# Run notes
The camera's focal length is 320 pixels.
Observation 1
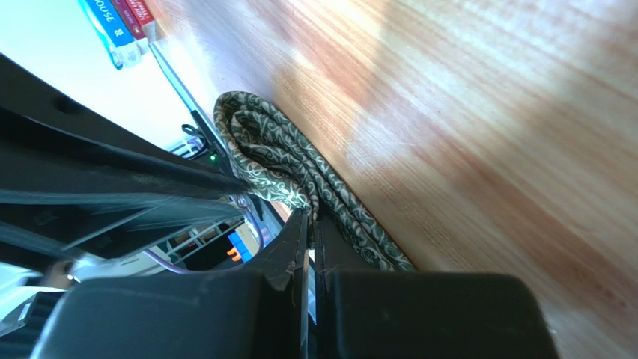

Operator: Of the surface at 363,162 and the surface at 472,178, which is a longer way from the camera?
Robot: the surface at 363,162
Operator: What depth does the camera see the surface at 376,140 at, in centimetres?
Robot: about 9.3 cm
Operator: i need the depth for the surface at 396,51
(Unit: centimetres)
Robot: about 6.6 cm
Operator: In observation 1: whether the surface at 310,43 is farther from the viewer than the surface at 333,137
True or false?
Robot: false
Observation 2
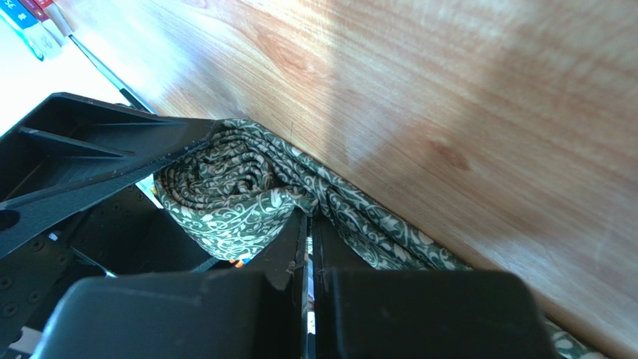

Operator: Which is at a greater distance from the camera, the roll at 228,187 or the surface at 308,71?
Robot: the roll at 228,187
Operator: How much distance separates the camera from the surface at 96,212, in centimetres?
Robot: about 17.6 cm
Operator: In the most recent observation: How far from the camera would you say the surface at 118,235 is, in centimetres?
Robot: about 18.8 cm
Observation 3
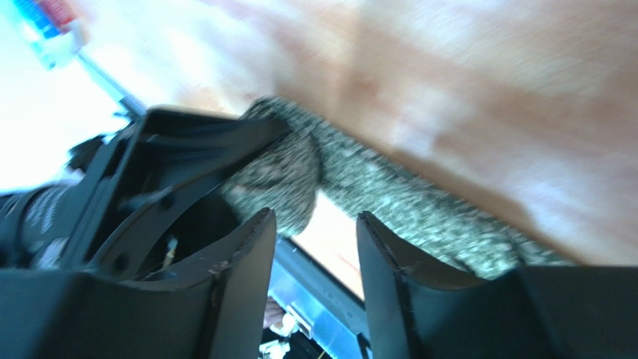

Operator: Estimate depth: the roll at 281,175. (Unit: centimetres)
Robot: about 17.8 cm
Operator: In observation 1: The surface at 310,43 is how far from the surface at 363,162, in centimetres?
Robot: about 4.1 cm
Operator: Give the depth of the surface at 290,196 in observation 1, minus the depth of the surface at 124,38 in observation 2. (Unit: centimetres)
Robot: -8.7 cm
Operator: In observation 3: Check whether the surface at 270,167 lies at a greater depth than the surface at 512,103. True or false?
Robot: true
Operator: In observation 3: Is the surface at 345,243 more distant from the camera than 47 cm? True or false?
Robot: false
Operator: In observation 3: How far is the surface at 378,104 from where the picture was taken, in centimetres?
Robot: about 13.8 cm
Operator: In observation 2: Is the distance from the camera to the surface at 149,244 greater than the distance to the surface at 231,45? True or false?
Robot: true
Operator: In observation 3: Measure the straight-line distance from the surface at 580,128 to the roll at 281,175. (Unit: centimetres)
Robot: about 12.9 cm
